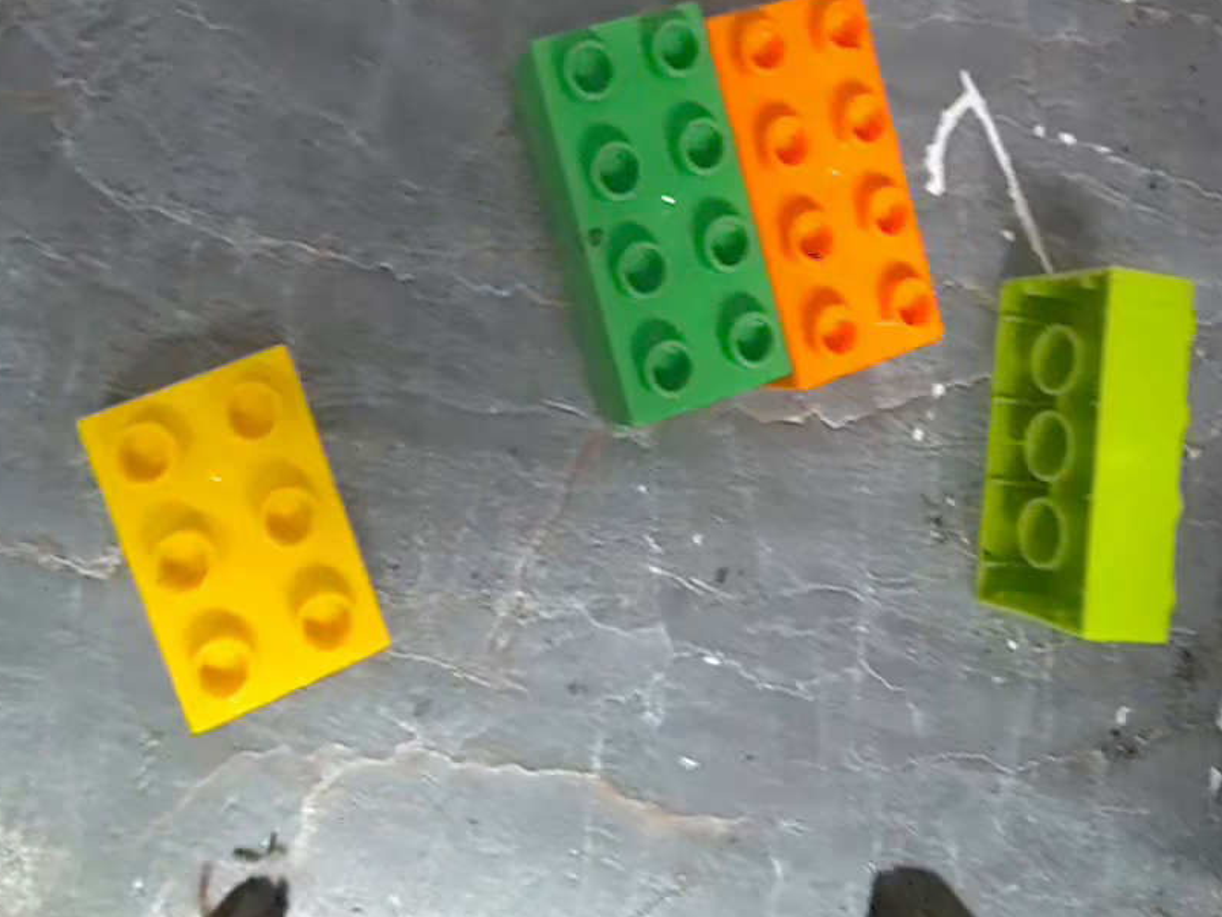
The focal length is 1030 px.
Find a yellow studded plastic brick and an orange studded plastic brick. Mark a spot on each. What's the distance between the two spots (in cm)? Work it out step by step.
Yellow studded plastic brick: at (235, 538), depth ≈ 15.8 cm
Orange studded plastic brick: at (830, 182), depth ≈ 18.5 cm
Gap in the image plane ≈ 11.2 cm
Depth gap = 18.5 − 15.8 = 2.7 cm
Straight-line distance = √(gap in the image plane² + depth gap²) = √(11.2² + 2.7²) = 11.5 cm
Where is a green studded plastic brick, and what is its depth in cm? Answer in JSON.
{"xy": [653, 214], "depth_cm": 17.6}
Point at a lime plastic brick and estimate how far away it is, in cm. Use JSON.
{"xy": [1091, 454], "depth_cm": 18.9}
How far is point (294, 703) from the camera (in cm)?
17.9
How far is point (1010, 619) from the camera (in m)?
0.218
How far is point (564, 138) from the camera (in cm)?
17.3
